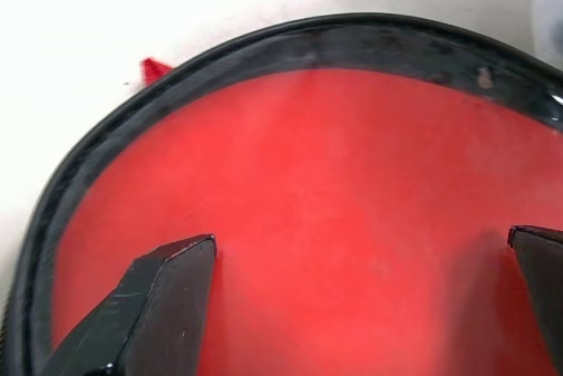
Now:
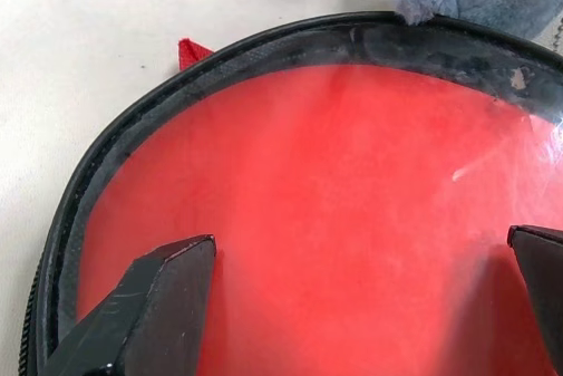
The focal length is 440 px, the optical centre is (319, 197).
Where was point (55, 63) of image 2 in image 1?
[11, 93]
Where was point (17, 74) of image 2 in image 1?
out of view
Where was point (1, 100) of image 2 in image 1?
out of view
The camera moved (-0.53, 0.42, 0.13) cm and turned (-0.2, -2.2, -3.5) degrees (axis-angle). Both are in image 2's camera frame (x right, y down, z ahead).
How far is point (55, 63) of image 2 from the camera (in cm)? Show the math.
In image 1: (11, 93)
Lens distortion: too large to triangulate
Depth by eye ≈ 14.5 cm
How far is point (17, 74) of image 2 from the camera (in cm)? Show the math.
In image 1: out of view, so can't triangulate
Depth by eye ≈ 14.1 cm
